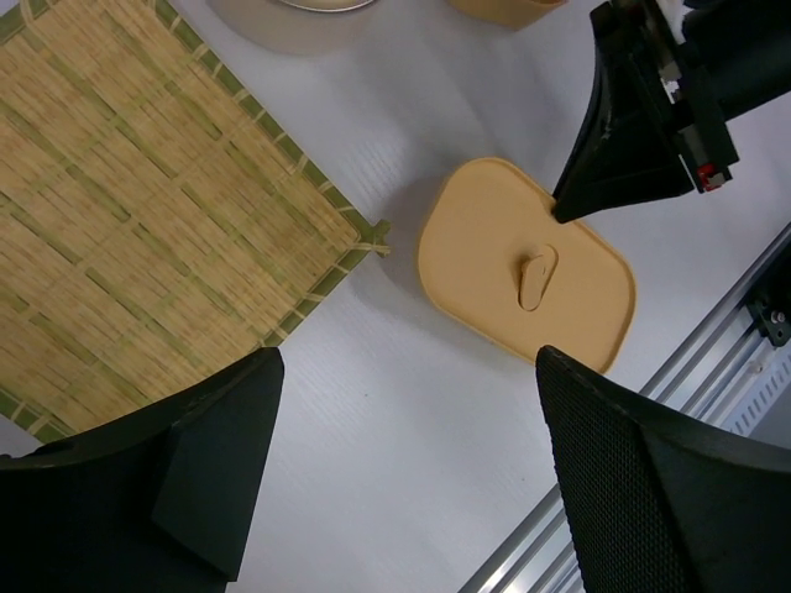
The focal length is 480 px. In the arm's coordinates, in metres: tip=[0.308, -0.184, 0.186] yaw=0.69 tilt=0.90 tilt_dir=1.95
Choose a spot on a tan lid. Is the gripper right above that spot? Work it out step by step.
Tan lid: pixel (532, 281)
Spot straight below the gripper: (311, 320)
Gap right in the picture ≈ 0.132 m
Gap up in the picture ≈ 0.025 m
Picture right, in the arm's axes = (cos(yaw), sin(yaw)) = (cos(0.69), sin(0.69)) = (0.771, 0.637)
Picture up, in the arm's axes = (-sin(yaw), cos(yaw)) = (-0.637, 0.771)
Move = gap right × picture right + gap up × picture up = 0.132 × (0.771, 0.637) + 0.025 × (-0.637, 0.771) = (0.086, 0.103) m
Target = tip + move = (0.308, -0.184) + (0.086, 0.103) = (0.394, -0.081) m
Distance to move = √(0.086² + 0.103²) = 0.134 m
Lined up (within 0.02 m)? 0.134 ≥ 0.02, so no
